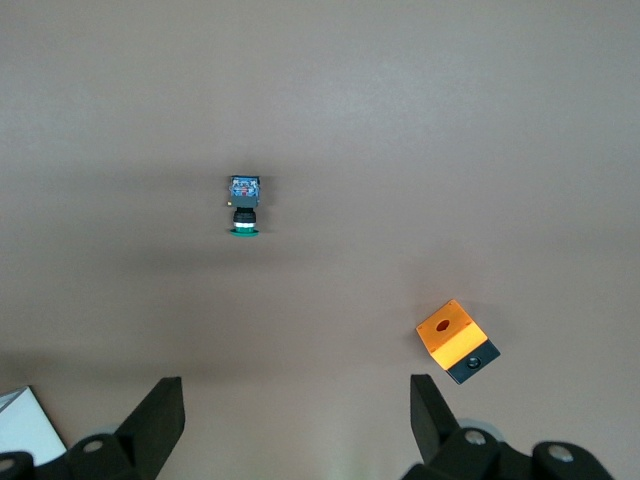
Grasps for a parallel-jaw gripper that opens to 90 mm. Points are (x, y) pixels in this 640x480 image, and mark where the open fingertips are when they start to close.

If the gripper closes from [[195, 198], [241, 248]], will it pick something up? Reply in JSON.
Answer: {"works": false, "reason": "slips"}

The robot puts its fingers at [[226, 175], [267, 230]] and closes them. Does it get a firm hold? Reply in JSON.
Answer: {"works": true}

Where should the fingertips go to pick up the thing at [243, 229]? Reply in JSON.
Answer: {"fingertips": [[222, 202], [267, 205]]}

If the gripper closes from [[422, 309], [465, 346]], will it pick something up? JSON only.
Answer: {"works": false, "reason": "finger_hits_object"}

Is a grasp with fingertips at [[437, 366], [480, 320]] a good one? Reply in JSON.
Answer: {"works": true}

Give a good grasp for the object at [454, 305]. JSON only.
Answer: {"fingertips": [[432, 362], [484, 323]]}

